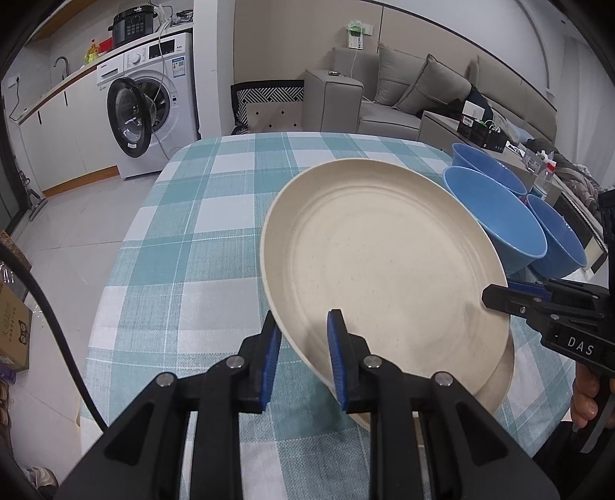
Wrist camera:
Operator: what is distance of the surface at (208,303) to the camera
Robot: 20.4 centimeters.
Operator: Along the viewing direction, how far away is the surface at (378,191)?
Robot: 20.0 centimeters.
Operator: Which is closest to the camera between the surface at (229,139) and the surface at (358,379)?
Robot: The surface at (358,379).
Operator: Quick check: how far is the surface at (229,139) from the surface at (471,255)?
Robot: 50.9 centimeters.
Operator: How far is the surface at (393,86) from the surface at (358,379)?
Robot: 168.2 centimeters.
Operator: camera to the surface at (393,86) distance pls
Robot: 117.0 centimeters.
